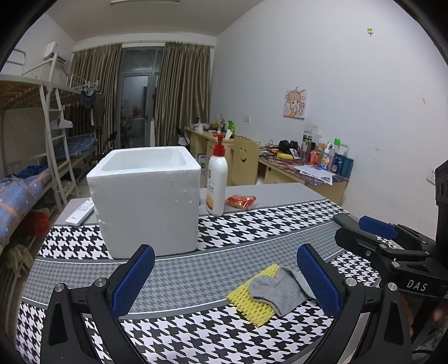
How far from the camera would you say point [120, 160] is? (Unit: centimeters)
32 centimeters

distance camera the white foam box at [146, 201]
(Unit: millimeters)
230 millimeters

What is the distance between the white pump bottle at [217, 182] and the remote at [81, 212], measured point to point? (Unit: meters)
0.36 meters

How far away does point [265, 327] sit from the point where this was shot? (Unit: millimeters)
178 millimeters

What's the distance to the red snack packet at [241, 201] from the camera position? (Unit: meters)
0.47 meters

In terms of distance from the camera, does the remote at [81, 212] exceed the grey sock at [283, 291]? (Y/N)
Y

